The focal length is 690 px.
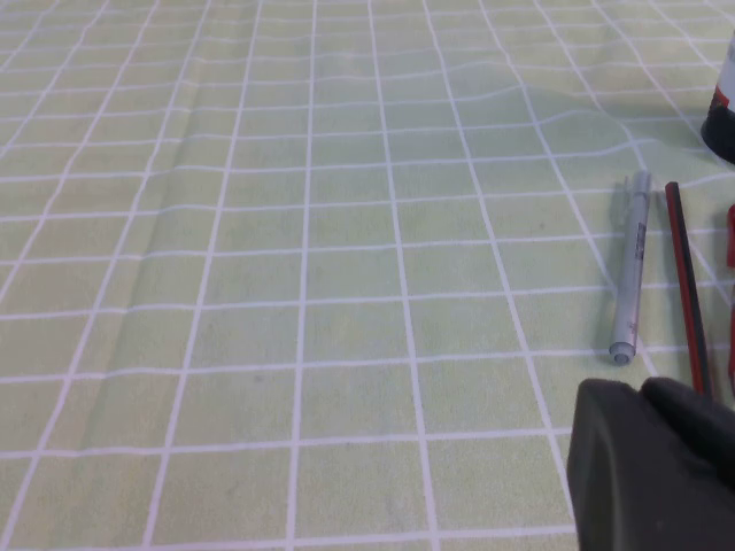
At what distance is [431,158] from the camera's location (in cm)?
41.7

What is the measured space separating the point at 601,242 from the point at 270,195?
180mm

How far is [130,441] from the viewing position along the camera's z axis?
27.0cm

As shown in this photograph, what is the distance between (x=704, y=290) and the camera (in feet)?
1.047

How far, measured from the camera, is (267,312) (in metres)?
0.321

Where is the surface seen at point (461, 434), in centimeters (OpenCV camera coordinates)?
(3.8, 5.7, 26.5)

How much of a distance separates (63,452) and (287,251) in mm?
141

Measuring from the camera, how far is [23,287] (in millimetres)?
344

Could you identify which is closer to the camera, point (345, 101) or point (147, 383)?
point (147, 383)

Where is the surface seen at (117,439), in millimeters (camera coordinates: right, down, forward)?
(-94, 60, 272)

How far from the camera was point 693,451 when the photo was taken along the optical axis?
0.088 m

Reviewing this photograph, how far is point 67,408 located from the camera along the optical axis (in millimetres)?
285

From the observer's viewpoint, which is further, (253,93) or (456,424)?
(253,93)

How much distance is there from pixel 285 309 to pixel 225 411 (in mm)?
62

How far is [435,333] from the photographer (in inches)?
12.06

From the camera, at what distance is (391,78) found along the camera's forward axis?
1.651ft

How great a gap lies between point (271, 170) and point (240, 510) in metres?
0.225

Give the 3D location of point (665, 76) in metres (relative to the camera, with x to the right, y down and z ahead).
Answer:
(0.211, -0.145, 0.487)

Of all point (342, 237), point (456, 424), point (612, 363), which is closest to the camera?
point (456, 424)

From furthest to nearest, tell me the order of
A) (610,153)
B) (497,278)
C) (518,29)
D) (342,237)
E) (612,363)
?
(518,29), (610,153), (342,237), (497,278), (612,363)

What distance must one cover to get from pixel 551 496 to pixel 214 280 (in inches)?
7.28

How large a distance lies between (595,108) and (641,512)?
427 millimetres

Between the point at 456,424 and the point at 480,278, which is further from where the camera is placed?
the point at 480,278
